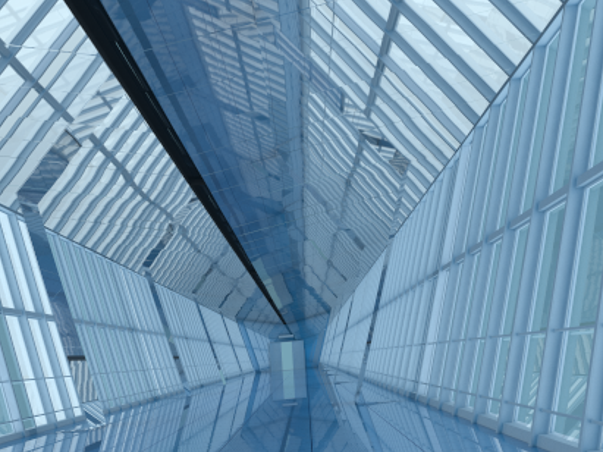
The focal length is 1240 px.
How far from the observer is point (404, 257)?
79.2 ft

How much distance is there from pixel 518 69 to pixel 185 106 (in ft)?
18.1

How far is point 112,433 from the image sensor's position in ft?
70.6

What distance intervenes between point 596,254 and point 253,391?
21.7 meters

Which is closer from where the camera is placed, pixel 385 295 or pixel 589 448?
pixel 589 448

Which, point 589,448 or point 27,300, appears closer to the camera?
point 589,448

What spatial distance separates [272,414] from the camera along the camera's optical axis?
23142 mm

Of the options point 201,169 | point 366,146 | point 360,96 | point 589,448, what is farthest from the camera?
point 366,146

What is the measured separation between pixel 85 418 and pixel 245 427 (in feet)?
18.0

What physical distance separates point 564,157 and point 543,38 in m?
10.0

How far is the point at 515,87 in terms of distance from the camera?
58.6 ft

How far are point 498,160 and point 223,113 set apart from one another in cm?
471

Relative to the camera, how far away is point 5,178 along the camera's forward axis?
21989mm

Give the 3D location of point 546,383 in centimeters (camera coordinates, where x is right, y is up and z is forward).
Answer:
(218, -134, 1152)

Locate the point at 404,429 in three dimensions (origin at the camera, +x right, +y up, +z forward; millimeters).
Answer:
(1229, -2294, 15550)

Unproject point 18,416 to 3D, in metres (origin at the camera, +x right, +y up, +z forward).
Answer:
(-4.89, -3.13, 23.43)

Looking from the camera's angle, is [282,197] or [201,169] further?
[282,197]

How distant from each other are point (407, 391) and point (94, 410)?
5.90 meters

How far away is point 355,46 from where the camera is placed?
13.2m

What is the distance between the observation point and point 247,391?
43.5 metres

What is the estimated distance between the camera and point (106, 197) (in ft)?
75.8

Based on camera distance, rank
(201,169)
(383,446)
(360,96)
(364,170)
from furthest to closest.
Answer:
(364,170) > (201,169) > (360,96) > (383,446)

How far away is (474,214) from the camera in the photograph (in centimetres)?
1969
